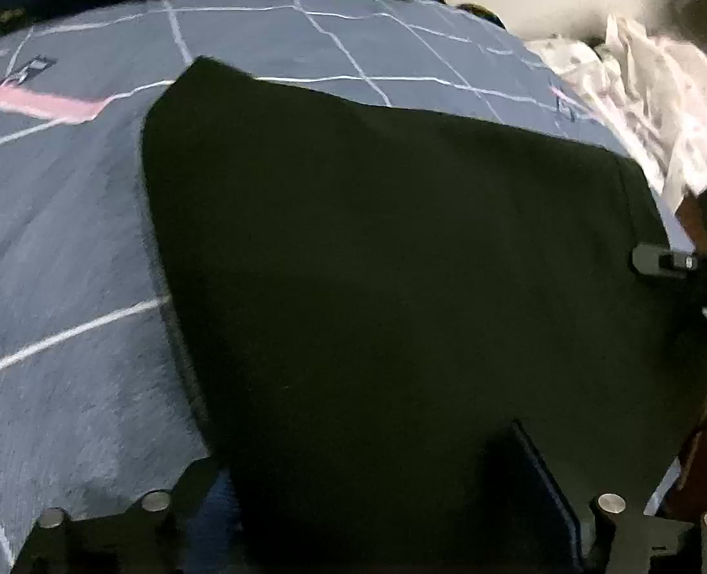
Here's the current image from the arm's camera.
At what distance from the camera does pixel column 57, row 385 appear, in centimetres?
Approximately 9.9cm.
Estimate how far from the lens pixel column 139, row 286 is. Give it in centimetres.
Approximately 12.8cm.
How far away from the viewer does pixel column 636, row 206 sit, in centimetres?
Around 20.8cm.
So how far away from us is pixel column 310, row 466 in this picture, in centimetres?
About 9.5cm.
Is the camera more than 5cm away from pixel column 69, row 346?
yes
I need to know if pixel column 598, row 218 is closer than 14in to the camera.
yes
